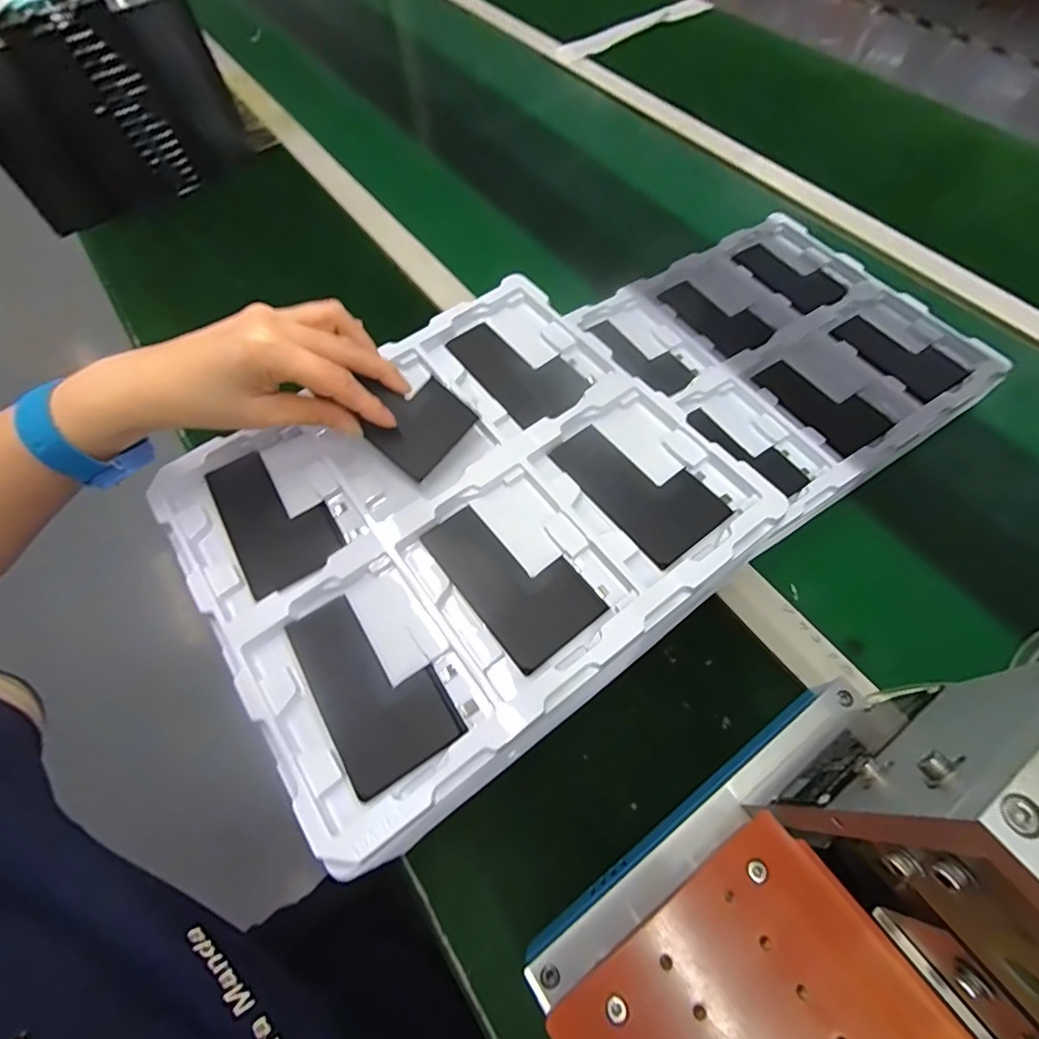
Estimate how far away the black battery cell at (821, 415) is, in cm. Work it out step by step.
Opposite edges: (775, 362), (871, 443)
True span ≈ 10.9 cm
Apparent span = √((871 - 775)² + (443 - 362)²) = 126 px
Focal length ≈ 520 px
Distance = focal length · true span / apparent span = 520 · 10.9 / 126 = 45.0 cm
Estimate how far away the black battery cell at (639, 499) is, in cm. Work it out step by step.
Opposite edges: (581, 430), (697, 543)
True span ≈ 10.5 cm
Apparent span = √((697 - 581)² + (543 - 430)²) = 162 px
Distance = focal length · true span / apparent span = 520 · 10.5 / 162 = 33.7 cm
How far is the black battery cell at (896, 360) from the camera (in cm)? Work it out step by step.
Opposite edges: (852, 318), (949, 390)
True span ≈ 11.0 cm
Apparent span = √((949 - 852)² + (390 - 318)²) = 121 px
Distance = focal length · true span / apparent span = 520 · 11.0 / 121 = 47.3 cm
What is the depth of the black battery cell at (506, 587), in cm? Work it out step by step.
Opposite edges: (459, 511), (568, 643)
True span ≈ 10.3 cm
Apparent span = √((568 - 459)² + (643 - 511)²) = 171 px
Distance = focal length · true span / apparent span = 520 · 10.3 / 171 = 31.3 cm
